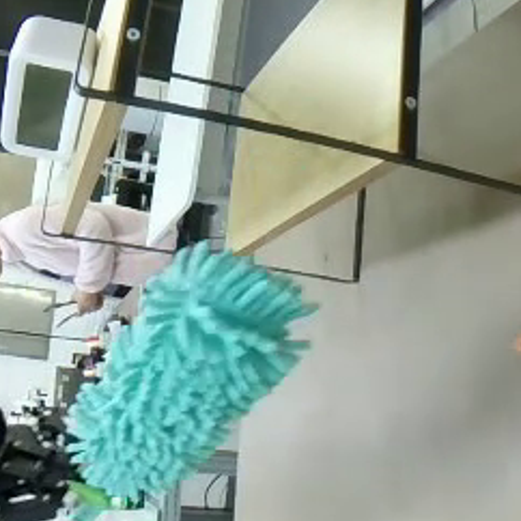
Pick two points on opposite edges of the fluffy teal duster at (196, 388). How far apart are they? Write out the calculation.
Real span: about 9.5 cm
Endpoints: (131, 326), (233, 423)
Apparent span = sqrt((233 - 131)^2 + (423 - 326)^2) = 141 px
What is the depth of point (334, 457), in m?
0.896
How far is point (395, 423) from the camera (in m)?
0.776
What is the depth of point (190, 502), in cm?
280.2
